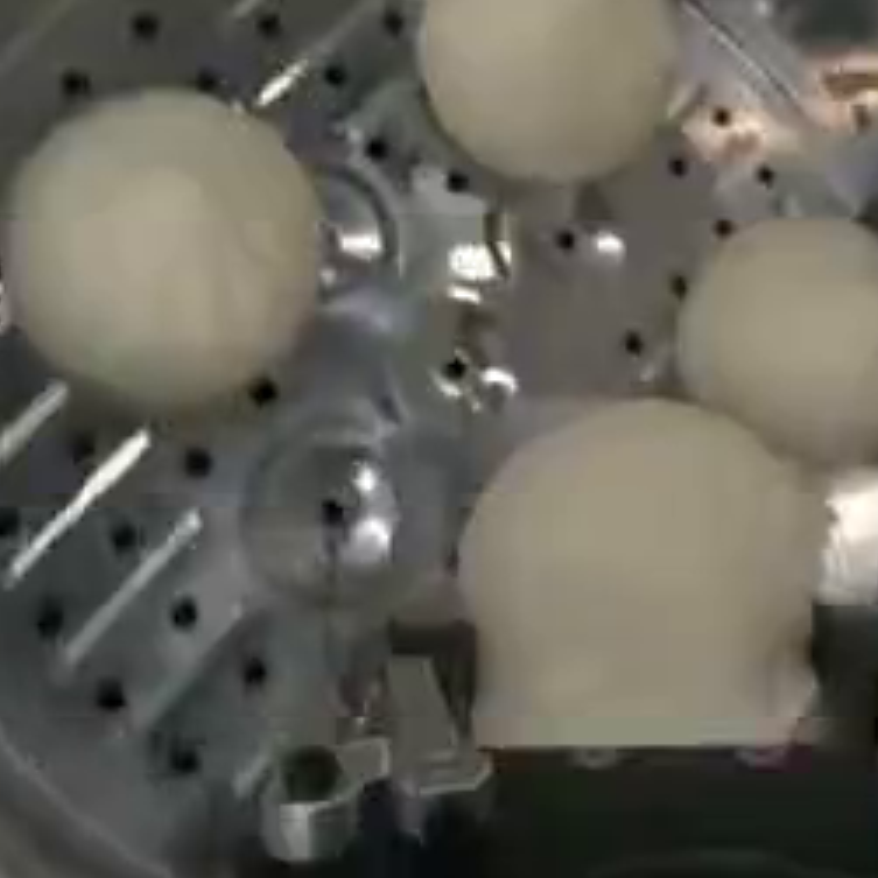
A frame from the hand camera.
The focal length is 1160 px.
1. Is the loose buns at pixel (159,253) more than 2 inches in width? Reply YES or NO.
YES
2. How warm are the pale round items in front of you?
I can't tell their temperature from a photo.
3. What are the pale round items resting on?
A shiny metal surface with holes
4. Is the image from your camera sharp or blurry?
Blurry
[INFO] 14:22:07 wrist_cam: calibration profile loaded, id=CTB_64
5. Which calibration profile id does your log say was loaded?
The log says calibration profile CTB_64 was loaded.
